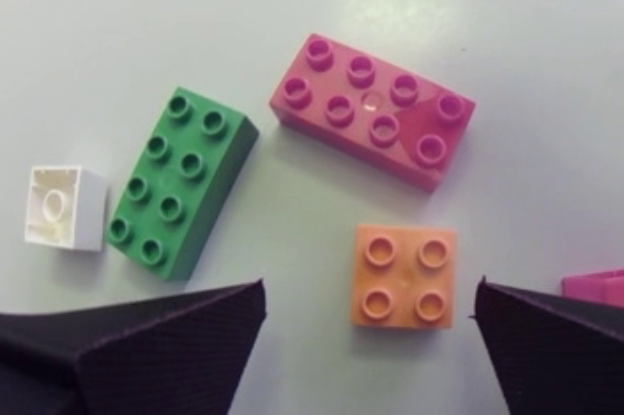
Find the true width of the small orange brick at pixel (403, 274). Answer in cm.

3.0 centimetres

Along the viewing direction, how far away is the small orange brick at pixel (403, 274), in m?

0.118 metres

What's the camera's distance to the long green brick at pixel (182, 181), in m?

0.125 metres

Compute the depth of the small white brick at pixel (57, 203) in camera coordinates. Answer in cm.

12.3 centimetres

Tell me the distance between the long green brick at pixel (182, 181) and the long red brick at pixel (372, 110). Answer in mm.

67 millimetres

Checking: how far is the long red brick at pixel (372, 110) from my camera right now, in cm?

12.9 centimetres

